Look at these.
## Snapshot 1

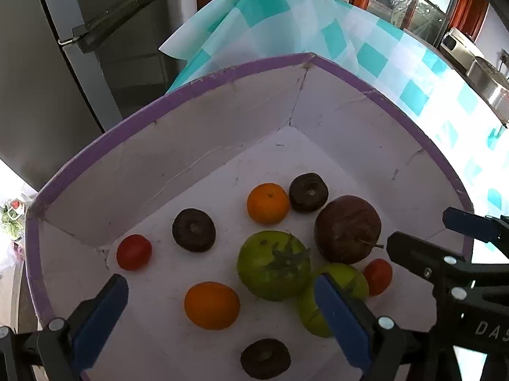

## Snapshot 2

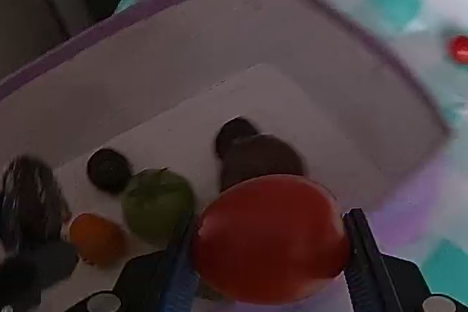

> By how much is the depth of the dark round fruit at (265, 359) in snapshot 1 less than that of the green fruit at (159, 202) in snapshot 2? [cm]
14.2 centimetres
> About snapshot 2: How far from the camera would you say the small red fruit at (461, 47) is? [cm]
42.3 centimetres
